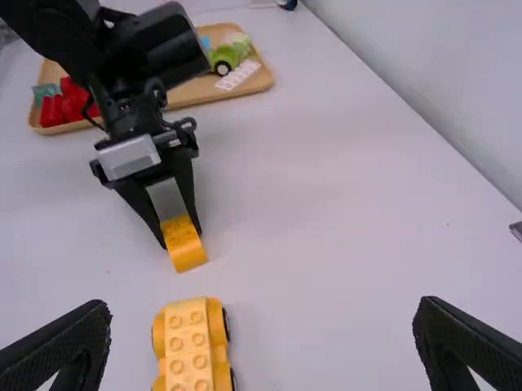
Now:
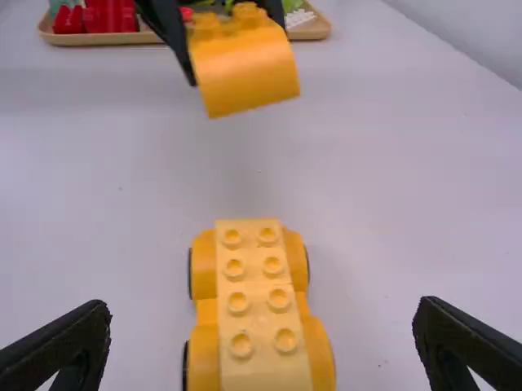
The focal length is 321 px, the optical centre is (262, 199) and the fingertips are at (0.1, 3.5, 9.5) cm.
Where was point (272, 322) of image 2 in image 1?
[194, 375]
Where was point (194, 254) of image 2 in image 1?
[154, 329]
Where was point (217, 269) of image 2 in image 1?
[165, 343]
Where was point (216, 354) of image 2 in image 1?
out of view
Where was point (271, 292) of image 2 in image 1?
[194, 356]
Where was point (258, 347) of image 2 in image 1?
out of view
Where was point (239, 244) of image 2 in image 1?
[177, 326]
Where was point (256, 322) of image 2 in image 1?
[185, 377]
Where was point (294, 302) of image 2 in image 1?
[208, 360]
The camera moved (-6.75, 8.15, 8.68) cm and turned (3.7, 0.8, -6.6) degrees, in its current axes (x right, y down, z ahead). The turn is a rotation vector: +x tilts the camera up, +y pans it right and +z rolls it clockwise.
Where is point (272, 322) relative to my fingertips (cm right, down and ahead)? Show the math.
In image 1: (194, 375)
Lens distortion: small
Without the rotation = (194, 375) rotated by (-3.7, -0.8, 6.6) degrees = (165, 394)
Disparity in x = 165 - 272 = -107 px
Pixels from centre = 165 - 262 = -97 px
Depth = (focal length * move right - pixels from centre * move ahead) / disparity = (321 * (-6.75) - (-97) * 8.68) / (-107) = (-2166.75 - (-841.96)) / (-107) = -1324.79 / (-107) = 12.4 cm
Right of the camera = (x - centre x) * depth / focal length = (272 - 262) * 12.4 / 321 = 0.4 cm
Down from the camera = (y - centre y) * depth / focal length = (322 - 199) * 12.4 / 321 = 4.8 cm
From the fingertips = (right, down, depth) - fingertips = (0.4, 4.8, 12.4) - (0.1, 3.5, 9.5) = (0.3, 1.3, 2.9) cm
If I closed now, would that point be between the fingertips? no
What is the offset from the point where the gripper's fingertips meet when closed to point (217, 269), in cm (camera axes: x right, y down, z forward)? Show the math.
In image 1: (165, 343)
Lens distortion: small
Without the rotation = (165, 343) rotated by (-3.7, -0.8, 6.6) degrees = (139, 356)
Disparity in y = 356 - 269 = 87 px
Pixels from centre = 356 - 199 = 157 px
Depth = (focal length * move down - pixels from centre * move ahead) / disparity = (321 * 8.15 - 157 * 8.68) / 87 = (2616.15 - 1362.76) / 87 = 1253.39 / 87 = 14.4 cm
Right of the camera = (x - centre x) * depth / focal length = (217 - 262) * 14.4 / 321 = -2.0 cm
Down from the camera = (y - centre y) * depth / focal length = (269 - 199) * 14.4 / 321 = 3.1 cm
From the fingertips = (right, down, depth) - fingertips = (-2.0, 3.1, 14.4) - (0.1, 3.5, 9.5) = (-2.1, -0.4, 4.9) cm
If I closed now, would that point be between the fingertips? no
